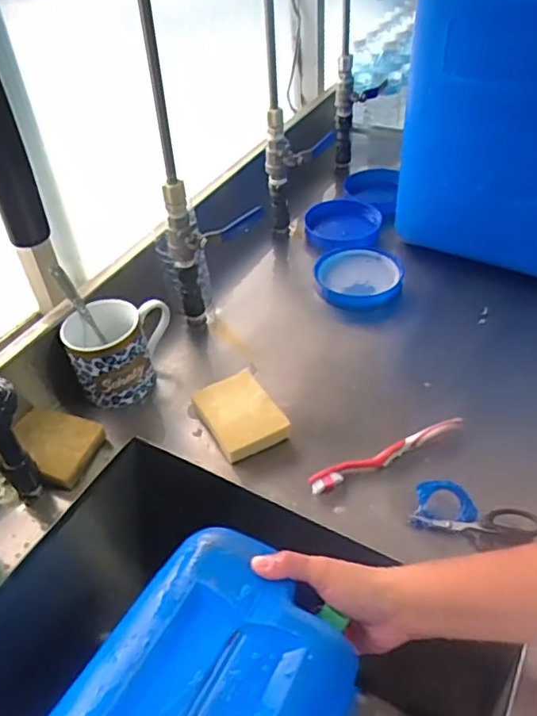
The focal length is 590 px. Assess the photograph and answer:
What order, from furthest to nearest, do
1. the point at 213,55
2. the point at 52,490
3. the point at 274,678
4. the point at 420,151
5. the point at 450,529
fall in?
the point at 213,55 > the point at 420,151 > the point at 52,490 > the point at 450,529 > the point at 274,678

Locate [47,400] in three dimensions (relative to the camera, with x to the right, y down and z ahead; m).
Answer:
(-0.270, 0.051, 0.712)

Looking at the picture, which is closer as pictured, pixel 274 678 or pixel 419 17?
pixel 274 678

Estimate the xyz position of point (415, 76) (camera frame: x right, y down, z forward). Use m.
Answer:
(0.181, -0.348, 0.728)

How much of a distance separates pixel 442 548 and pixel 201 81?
3.691 feet

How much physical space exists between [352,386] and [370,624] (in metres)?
0.298

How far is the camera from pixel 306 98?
3.953 feet

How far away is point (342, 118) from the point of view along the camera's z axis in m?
1.047

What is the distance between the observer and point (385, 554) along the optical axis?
0.560m

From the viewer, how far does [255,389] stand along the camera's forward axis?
682 millimetres

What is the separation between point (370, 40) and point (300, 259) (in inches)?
22.82

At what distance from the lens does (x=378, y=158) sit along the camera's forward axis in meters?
1.239

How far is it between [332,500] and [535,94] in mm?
502

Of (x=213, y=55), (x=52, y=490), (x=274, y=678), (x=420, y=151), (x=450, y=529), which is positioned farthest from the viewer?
(x=213, y=55)

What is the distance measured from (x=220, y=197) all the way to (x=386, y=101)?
0.479 m

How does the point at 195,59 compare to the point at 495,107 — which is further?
the point at 195,59

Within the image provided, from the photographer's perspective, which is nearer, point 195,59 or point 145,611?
point 145,611

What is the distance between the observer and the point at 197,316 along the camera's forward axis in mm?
834

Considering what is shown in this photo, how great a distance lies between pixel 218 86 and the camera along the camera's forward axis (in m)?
1.287

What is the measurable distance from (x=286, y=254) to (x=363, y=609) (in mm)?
635

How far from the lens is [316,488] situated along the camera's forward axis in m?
0.602

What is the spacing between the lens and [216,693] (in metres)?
0.407

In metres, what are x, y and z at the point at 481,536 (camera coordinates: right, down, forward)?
(0.194, 0.162, 0.557)
